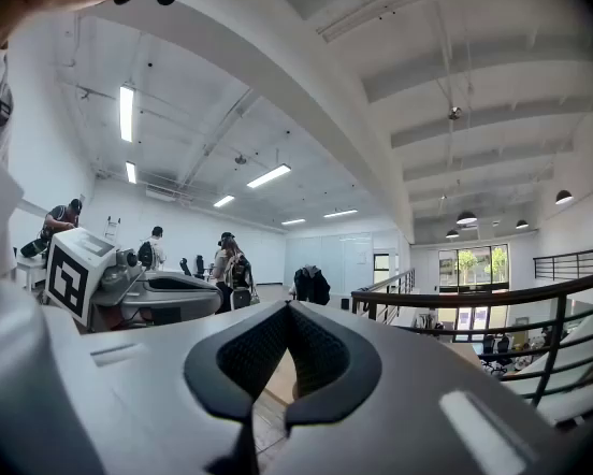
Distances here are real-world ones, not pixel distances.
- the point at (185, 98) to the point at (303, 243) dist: 5.86 meters
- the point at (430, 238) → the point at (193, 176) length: 8.62 meters
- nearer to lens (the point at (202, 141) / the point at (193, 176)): the point at (202, 141)
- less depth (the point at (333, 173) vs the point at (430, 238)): the point at (333, 173)
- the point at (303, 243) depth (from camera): 6.67 meters
